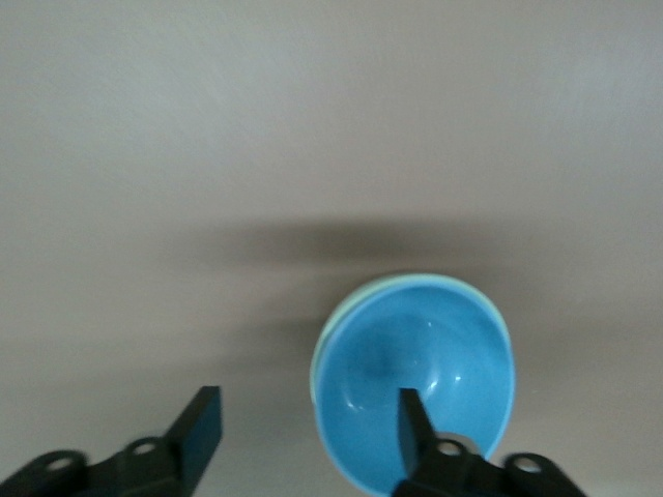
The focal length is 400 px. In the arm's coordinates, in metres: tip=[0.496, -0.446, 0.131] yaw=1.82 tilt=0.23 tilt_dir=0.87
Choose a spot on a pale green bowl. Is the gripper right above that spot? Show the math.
Pale green bowl: at (319, 347)
Going straight down, the gripper lands at: (295, 287)
Gap right in the image ≈ 0.013 m
Gap up in the image ≈ -0.023 m
Image right, in the arm's axes = (cos(yaw), sin(yaw)) = (cos(1.82), sin(1.82)) = (-0.247, 0.969)
Image up, in the arm's axes = (-sin(yaw), cos(yaw)) = (-0.969, -0.247)
Move = gap right × image right + gap up × image up = 0.013 × (-0.247, 0.969) + (-0.023) × (-0.969, -0.247) = (0.019, 0.018) m
New position = tip + move = (0.496, -0.446) + (0.019, 0.018) = (0.515, -0.428) m
Length of the move = √(0.019² + 0.018²) = 0.026 m
Lined up (within 0.02 m)? 0.026 ≥ 0.02, so no
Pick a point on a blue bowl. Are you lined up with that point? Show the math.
Blue bowl: at (414, 362)
Going straight down, the gripper lands at: (295, 287)
Gap right in the image ≈ 0.084 m
Gap up in the image ≈ -0.052 m
Image right, in the arm's axes = (cos(yaw), sin(yaw)) = (cos(1.82), sin(1.82)) = (-0.247, 0.969)
Image up, in the arm's axes = (-sin(yaw), cos(yaw)) = (-0.969, -0.247)
Move = gap right × image right + gap up × image up = 0.084 × (-0.247, 0.969) + (-0.052) × (-0.969, -0.247) = (0.030, 0.094) m
New position = tip + move = (0.496, -0.446) + (0.030, 0.094) = (0.526, -0.352) m
Length of the move = √(0.030² + 0.094²) = 0.099 m
Lined up (within 0.02 m)? 0.099 ≥ 0.02, so no
